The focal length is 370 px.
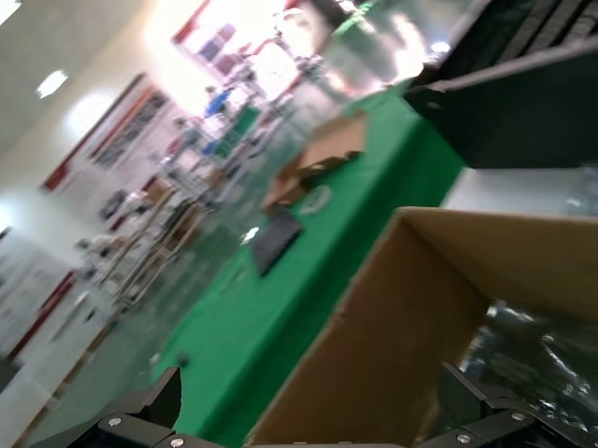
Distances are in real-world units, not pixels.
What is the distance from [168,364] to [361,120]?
95.2 cm

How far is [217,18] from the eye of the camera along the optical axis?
6.368 meters

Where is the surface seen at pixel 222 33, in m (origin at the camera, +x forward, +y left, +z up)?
(6.420, 1.299, 3.340)

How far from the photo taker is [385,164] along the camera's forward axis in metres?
0.847

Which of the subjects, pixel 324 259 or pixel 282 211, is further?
pixel 282 211

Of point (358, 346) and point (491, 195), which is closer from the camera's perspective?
point (358, 346)

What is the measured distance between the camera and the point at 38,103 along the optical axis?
19.905 ft

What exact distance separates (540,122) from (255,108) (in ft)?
22.096

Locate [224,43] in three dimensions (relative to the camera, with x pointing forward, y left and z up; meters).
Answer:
(6.450, 1.271, 3.172)

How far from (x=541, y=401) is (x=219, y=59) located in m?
7.063

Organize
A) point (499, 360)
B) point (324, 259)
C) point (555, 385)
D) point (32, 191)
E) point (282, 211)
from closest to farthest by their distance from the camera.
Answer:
point (555, 385)
point (499, 360)
point (324, 259)
point (282, 211)
point (32, 191)

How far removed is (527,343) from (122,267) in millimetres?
7138

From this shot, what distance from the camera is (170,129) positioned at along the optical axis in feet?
21.443

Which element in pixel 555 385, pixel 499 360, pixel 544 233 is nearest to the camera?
pixel 544 233

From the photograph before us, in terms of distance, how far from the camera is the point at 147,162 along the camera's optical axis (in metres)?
6.499

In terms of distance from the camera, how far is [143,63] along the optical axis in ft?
20.741

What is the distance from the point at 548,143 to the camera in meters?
0.398

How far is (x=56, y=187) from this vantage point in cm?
619.5

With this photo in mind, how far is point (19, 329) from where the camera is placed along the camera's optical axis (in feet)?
20.654

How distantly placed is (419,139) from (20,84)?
21.728ft

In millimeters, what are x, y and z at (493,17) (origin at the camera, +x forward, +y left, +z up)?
(501, -273, 284)

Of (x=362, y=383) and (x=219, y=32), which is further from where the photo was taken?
(x=219, y=32)

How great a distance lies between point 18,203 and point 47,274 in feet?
4.296
